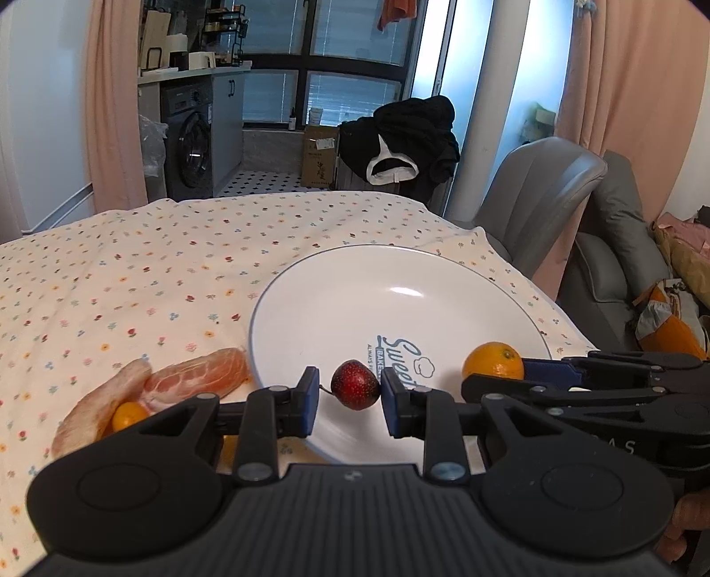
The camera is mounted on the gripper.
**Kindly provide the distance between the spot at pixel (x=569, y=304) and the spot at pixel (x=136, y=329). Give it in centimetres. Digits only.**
136

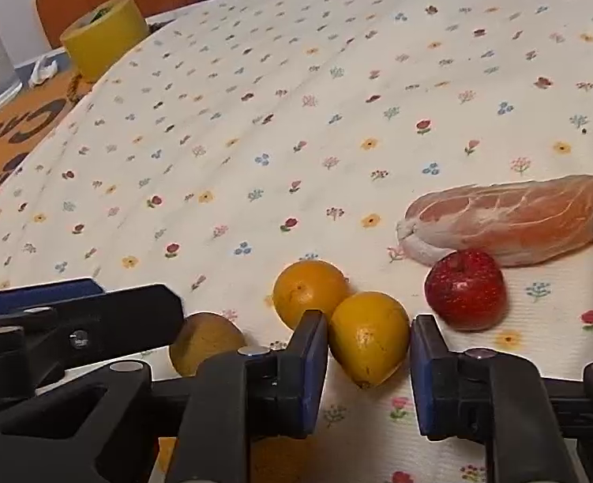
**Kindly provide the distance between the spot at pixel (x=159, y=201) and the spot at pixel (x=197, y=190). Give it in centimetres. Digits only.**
2

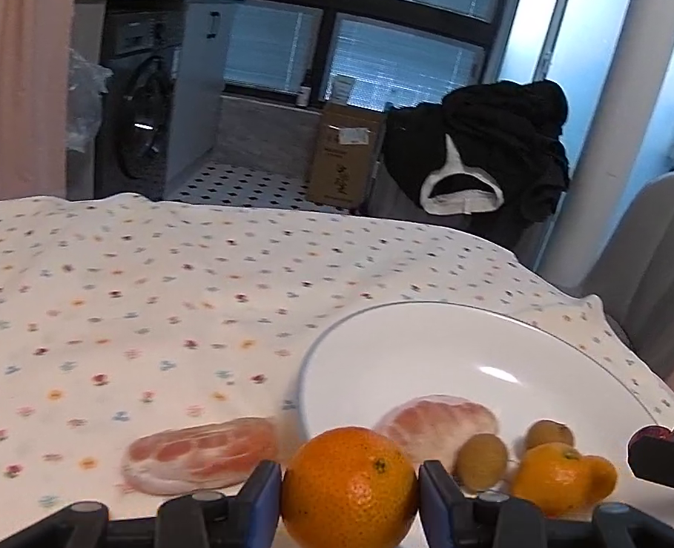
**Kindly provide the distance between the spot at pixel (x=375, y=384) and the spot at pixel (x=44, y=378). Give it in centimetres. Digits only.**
18

